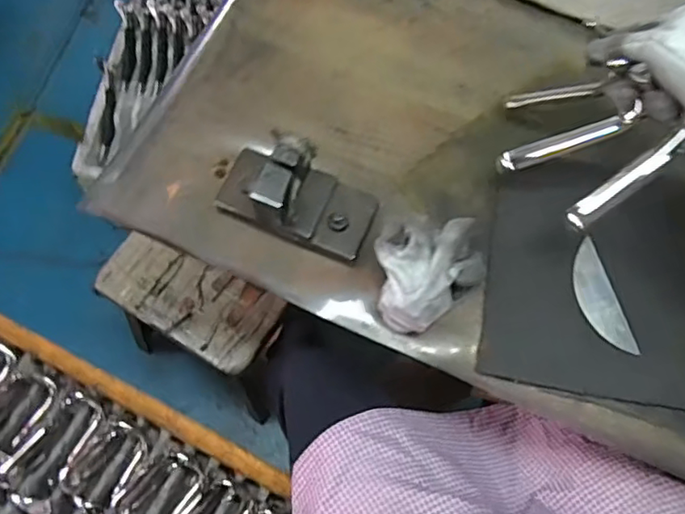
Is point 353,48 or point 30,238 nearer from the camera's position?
point 353,48

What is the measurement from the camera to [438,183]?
553 millimetres

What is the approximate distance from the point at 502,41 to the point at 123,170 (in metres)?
0.397

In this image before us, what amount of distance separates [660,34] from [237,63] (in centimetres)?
37.5

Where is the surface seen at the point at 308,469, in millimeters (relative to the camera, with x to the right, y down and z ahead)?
(-33, 207, 587)

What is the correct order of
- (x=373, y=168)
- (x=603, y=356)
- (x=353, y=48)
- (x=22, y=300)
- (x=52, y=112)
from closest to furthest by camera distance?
(x=603, y=356)
(x=373, y=168)
(x=353, y=48)
(x=22, y=300)
(x=52, y=112)

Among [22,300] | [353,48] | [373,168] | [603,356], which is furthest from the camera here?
[22,300]

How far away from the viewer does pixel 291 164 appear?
48.2 cm

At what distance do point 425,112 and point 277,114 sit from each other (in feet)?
0.473

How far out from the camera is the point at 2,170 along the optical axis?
1.474m

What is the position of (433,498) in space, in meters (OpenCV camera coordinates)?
(0.082, 0.218, 0.548)

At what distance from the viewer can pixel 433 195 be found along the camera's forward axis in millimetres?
544

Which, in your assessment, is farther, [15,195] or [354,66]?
[15,195]

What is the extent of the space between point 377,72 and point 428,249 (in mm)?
230

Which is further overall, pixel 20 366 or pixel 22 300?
pixel 22 300

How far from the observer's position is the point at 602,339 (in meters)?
0.495

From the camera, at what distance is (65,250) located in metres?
1.347

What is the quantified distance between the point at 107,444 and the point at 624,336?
1.939 feet

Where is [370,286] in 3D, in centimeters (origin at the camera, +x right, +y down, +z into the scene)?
(2.4, 2.5, 52.0)

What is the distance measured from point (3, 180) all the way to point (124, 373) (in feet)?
1.876

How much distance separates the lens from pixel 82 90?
5.454 feet

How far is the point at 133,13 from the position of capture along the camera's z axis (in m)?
1.307

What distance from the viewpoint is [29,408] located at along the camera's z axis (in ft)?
2.393
